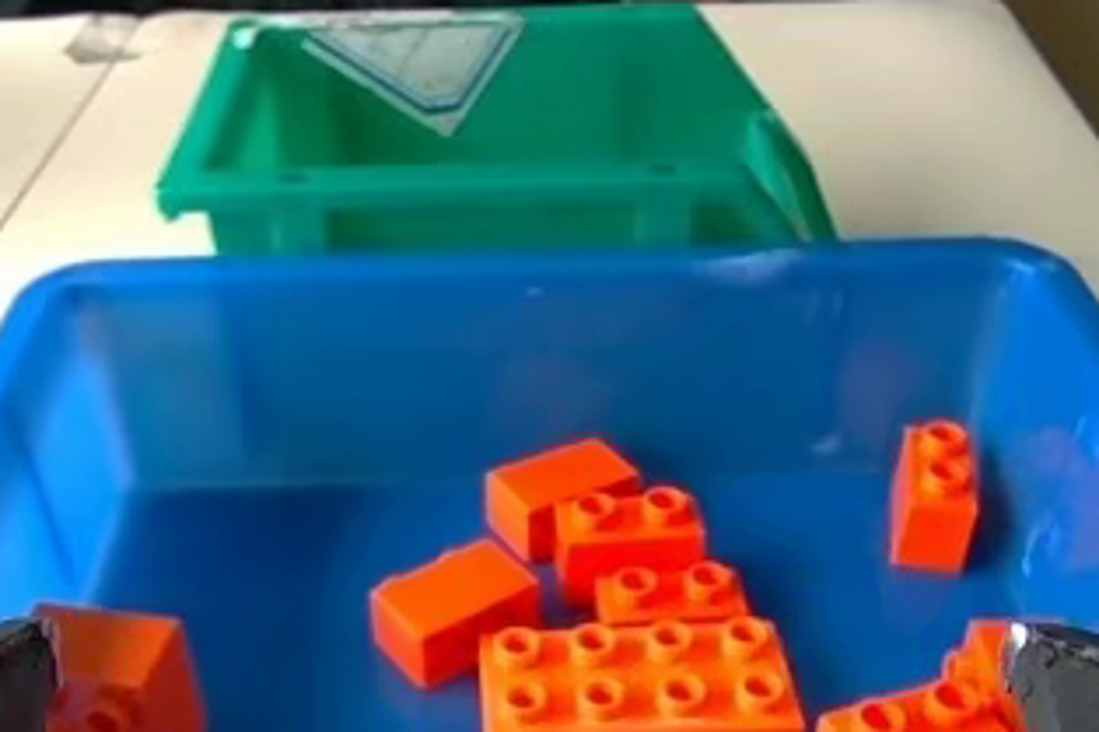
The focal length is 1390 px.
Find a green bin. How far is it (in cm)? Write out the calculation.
Position in the image: (614, 127)
Endpoints: (182, 134), (780, 122)
Apparent span = √((780 - 182)² + (134 - 122)²) = 598 px
Physical span ≈ 16.6 cm
Distance = focal length × physical span / apparent span = 1390 × 16.6 / 598 = 38.6 cm
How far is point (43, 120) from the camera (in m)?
0.569
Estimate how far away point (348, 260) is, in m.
0.319
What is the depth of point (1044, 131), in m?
0.515
